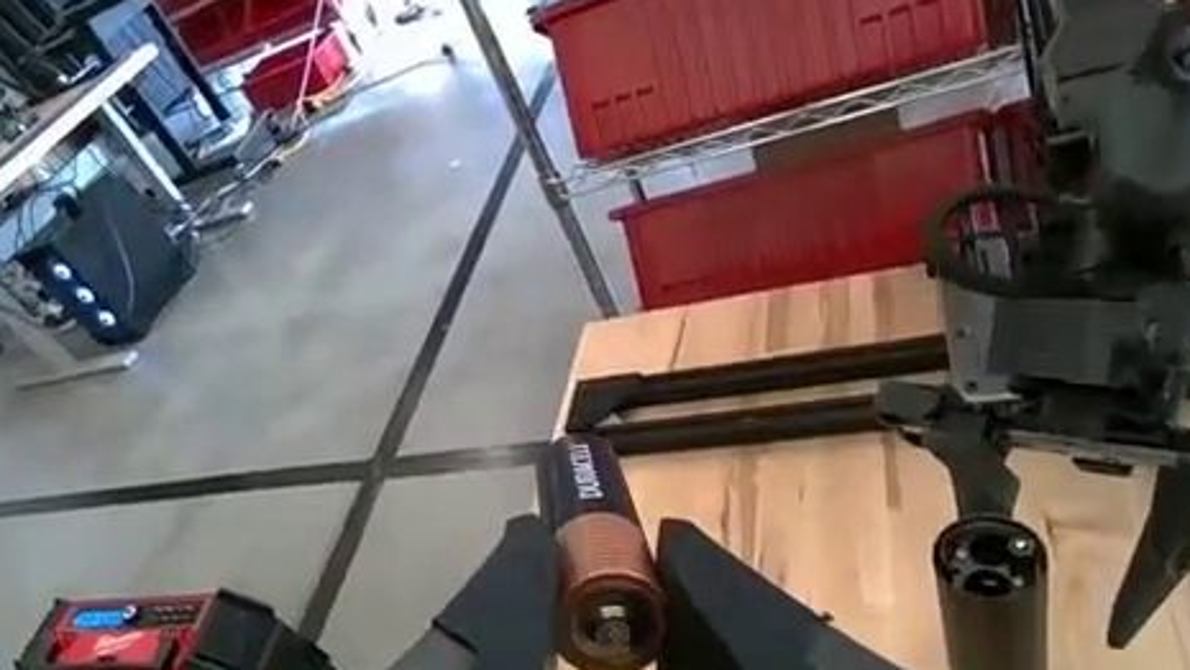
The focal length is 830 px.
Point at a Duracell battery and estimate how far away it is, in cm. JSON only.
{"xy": [610, 609], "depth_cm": 9.2}
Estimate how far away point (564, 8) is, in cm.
99.8
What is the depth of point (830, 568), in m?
0.545
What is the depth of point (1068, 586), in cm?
47.3
